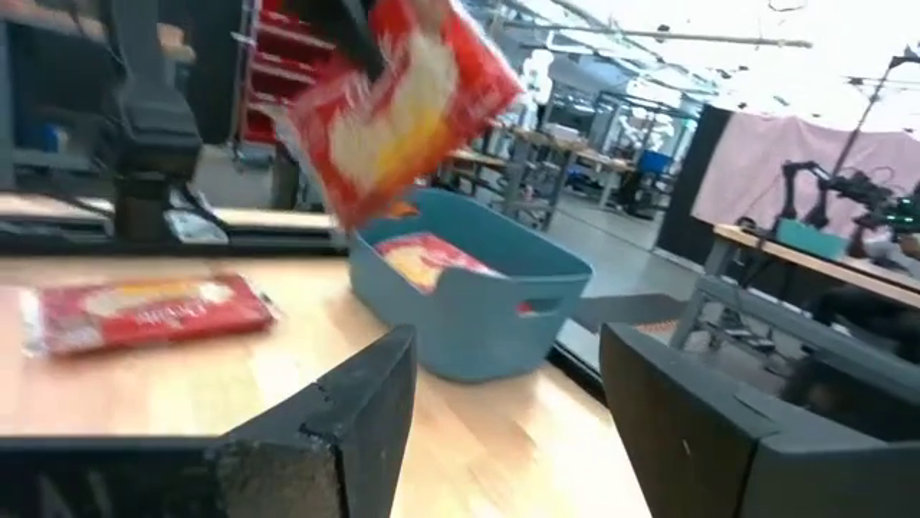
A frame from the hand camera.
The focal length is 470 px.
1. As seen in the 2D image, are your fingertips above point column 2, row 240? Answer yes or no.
No
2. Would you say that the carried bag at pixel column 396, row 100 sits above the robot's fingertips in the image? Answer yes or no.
Yes
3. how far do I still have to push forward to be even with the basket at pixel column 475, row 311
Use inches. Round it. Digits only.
10
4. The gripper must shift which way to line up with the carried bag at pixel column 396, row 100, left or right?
left
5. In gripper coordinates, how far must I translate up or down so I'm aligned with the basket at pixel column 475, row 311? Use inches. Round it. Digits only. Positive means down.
5
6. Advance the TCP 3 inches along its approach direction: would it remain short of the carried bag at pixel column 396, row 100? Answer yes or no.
Yes
